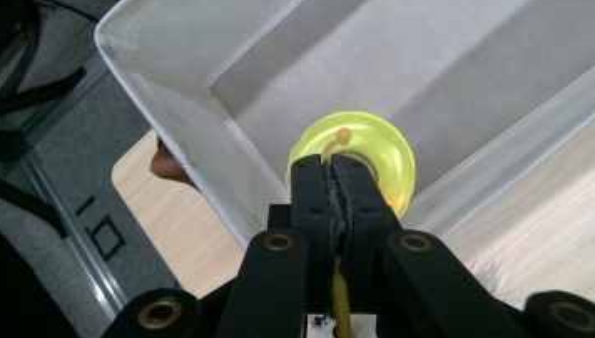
The surface at (442, 196) has a depth from the camera of 33.4 cm.
Seen from the camera, the surface at (50, 308) lies at a depth of 110.0 cm.
The surface at (457, 236) has a depth from the camera of 39.6 cm.
The depth of the surface at (213, 228) is 46.0 cm.
Comparing the surface at (259, 44) and the surface at (323, 183), the more distant object is the surface at (259, 44).
The photo places the surface at (223, 215) at a depth of 24.8 cm.
